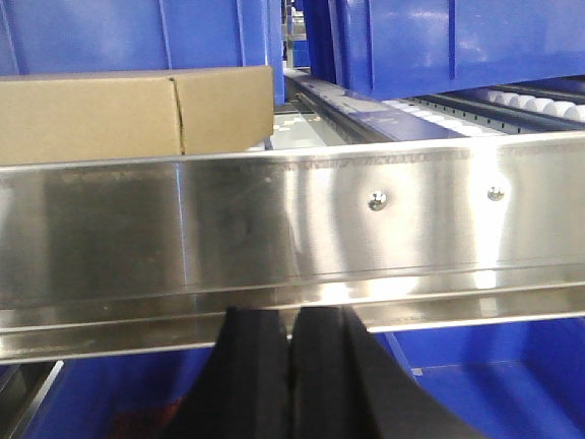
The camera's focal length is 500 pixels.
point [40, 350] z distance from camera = 9.1 inches.
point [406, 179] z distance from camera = 8.6 inches.
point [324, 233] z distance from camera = 8.7 inches.
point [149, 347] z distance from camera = 9.2 inches.
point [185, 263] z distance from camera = 8.6 inches.
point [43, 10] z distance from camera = 16.0 inches.
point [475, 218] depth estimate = 8.9 inches.
